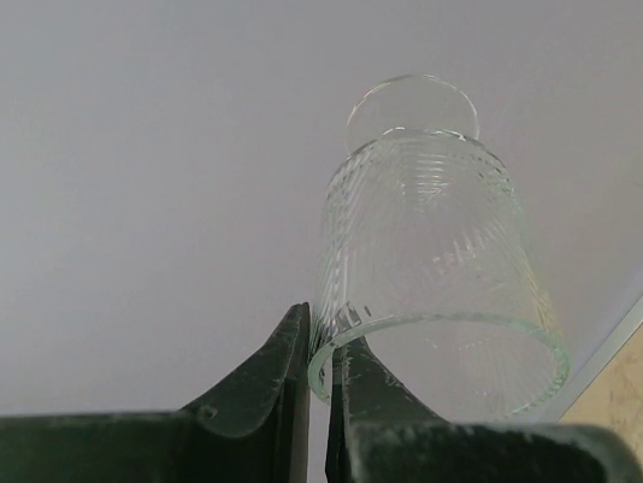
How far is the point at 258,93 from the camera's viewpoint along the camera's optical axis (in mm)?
385

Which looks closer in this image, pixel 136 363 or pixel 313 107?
pixel 313 107

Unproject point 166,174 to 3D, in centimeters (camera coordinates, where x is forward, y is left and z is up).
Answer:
(41.8, 13.5, 5.9)

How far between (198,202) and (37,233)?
0.503 feet

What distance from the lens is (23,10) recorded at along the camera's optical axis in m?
0.338

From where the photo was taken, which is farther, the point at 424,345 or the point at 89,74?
the point at 89,74

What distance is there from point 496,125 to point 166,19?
283 mm

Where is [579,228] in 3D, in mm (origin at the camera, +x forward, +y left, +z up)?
(461, -263, 13)

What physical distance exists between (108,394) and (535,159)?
54.3cm

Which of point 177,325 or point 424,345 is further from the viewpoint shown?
point 177,325

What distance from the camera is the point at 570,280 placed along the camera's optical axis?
494 millimetres

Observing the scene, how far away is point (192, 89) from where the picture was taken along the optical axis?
38.0 centimetres

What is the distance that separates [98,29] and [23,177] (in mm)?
153

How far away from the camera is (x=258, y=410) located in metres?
0.072

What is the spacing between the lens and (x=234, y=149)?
0.409m

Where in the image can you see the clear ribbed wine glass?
(440, 269)

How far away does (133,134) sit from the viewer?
397mm

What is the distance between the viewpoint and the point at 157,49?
36.2 cm
